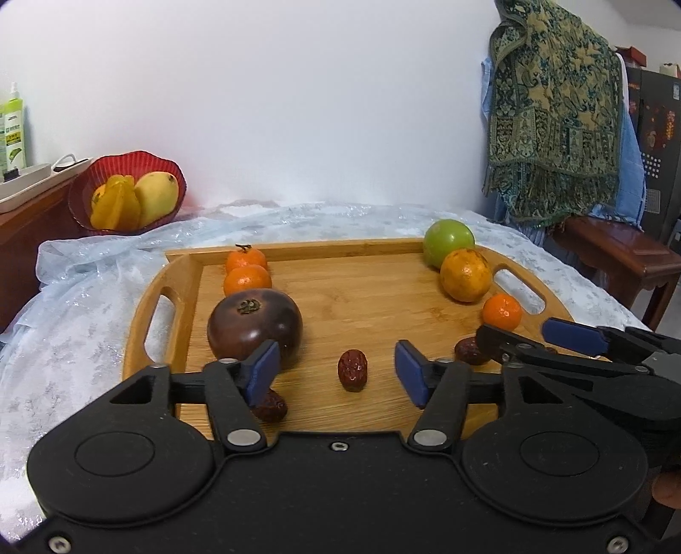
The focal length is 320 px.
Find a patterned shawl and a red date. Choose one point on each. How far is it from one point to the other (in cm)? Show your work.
Patterned shawl: at (556, 91), depth ≈ 57.2 cm
Red date: at (353, 368), depth ≈ 19.4 cm
Gap across the image ≈ 75.0 cm
Depth gap = 57.2 − 19.4 = 37.8 cm
Straight-line distance = √(gap across the image² + depth gap²) = √(75.0² + 37.8²) = 84.0 cm
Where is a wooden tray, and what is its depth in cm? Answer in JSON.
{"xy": [365, 295], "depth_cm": 29.6}
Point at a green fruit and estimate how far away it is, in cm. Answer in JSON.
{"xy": [447, 235], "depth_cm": 32.0}
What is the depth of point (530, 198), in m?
0.62
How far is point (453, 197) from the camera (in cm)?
76.1
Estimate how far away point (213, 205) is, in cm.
62.5
